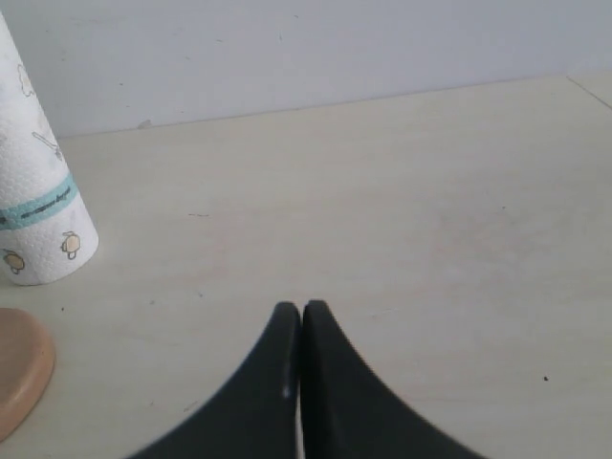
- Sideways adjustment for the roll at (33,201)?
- left: 0.21 m
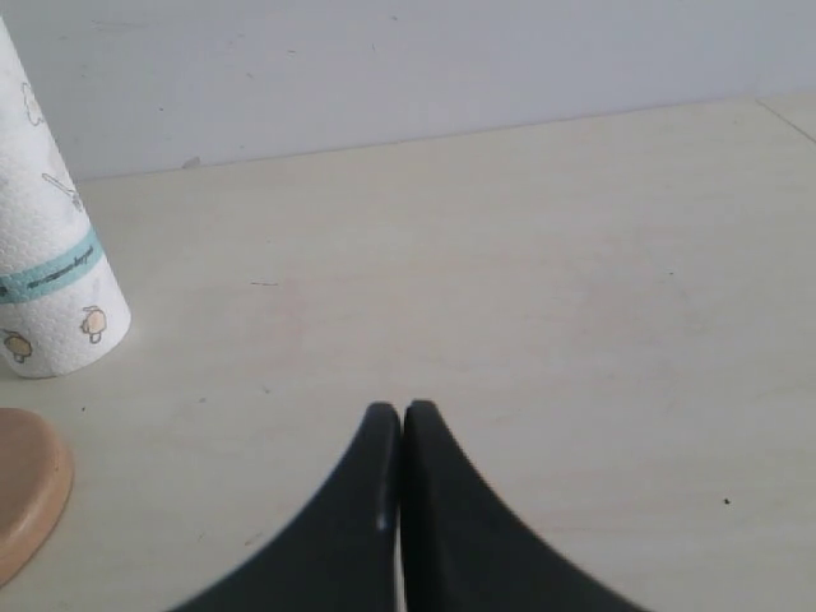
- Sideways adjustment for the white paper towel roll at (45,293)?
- left: 0.22 m
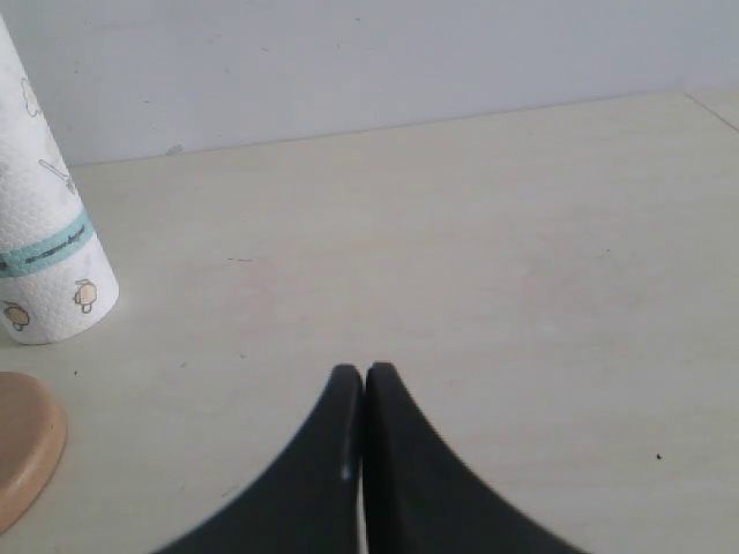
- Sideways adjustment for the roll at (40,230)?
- left: 0.21 m
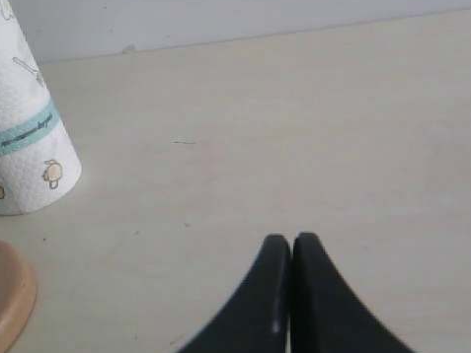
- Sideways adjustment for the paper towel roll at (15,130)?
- left: 0.21 m
